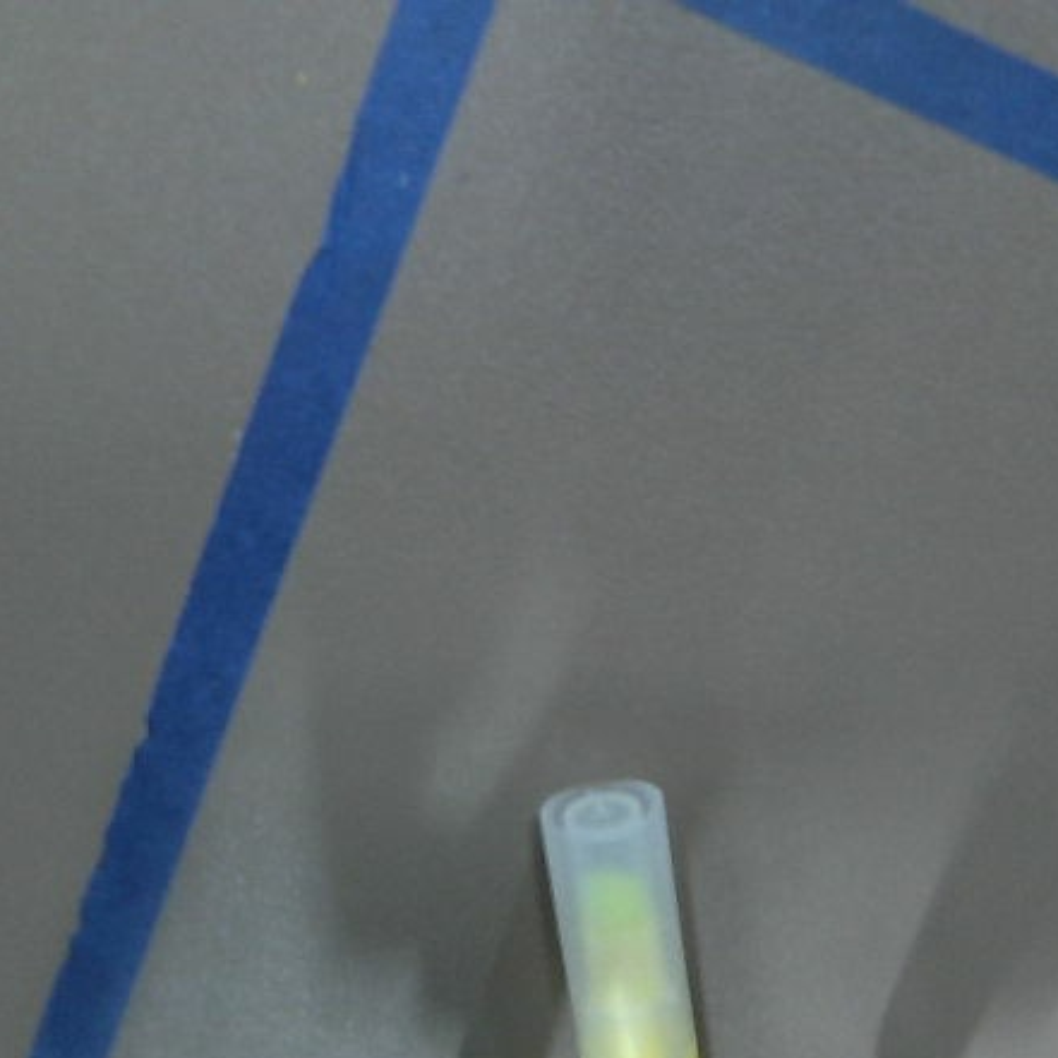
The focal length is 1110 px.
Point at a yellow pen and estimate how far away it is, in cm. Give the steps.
Pixel: (627, 982)
Edges: (565, 981), (686, 963)
Size in the image = sqrt((686 - 565)^2 + (981 - 963)^2) = 122 px
Physical size: about 1.6 cm
Depth = focal length * physical size / size in the image = 1110 * 1.6 / 122 = 14.6 cm
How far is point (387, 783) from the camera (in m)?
0.145
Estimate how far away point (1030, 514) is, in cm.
14.0
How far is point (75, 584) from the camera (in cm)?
13.7
